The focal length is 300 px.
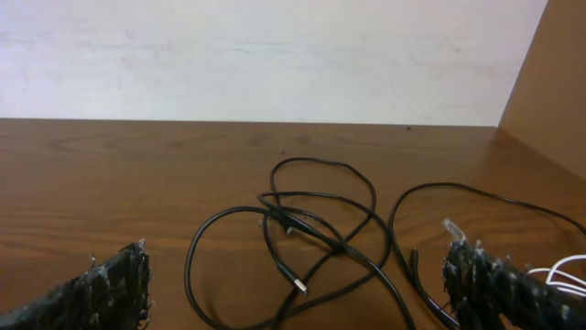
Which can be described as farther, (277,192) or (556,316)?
(277,192)

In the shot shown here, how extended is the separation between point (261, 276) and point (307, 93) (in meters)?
0.392

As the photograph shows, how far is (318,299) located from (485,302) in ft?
0.691

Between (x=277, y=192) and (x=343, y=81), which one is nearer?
(x=277, y=192)

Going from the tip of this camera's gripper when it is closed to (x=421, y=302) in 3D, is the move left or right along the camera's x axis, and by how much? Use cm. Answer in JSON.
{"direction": "right", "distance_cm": 12.2}

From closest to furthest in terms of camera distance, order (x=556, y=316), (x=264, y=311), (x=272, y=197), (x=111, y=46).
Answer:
(x=556, y=316) → (x=264, y=311) → (x=272, y=197) → (x=111, y=46)

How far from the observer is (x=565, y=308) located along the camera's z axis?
5.7 cm

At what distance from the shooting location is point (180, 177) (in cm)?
42.5

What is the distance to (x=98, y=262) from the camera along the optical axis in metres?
0.291

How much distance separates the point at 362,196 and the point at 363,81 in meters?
0.274

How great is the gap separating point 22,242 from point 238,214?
224 mm

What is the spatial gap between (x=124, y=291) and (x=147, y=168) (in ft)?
1.291

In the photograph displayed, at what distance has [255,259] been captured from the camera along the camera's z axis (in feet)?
1.001

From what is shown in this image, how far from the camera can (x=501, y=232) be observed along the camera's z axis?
1.191 ft

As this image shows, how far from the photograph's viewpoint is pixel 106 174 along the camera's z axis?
418 millimetres

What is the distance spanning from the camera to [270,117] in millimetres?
603

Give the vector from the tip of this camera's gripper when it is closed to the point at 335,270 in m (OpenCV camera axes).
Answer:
(0.046, 0.073, 0.204)

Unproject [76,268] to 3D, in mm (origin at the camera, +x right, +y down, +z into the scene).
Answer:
(-206, 101, 283)

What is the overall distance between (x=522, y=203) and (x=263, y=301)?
0.390 m

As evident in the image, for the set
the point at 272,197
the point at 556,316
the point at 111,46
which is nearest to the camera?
the point at 556,316

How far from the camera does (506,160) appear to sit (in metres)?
0.528

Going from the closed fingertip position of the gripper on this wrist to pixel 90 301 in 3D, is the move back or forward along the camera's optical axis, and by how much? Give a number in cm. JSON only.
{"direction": "back", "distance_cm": 2.6}

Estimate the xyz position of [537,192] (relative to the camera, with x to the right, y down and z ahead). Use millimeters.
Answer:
(378, 43, 448)

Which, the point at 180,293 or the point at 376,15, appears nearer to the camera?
the point at 180,293

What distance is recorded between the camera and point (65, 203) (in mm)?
362

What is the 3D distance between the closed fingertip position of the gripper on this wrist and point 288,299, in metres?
0.192

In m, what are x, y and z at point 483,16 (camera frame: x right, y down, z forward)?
(0.361, -0.275, 0.548)
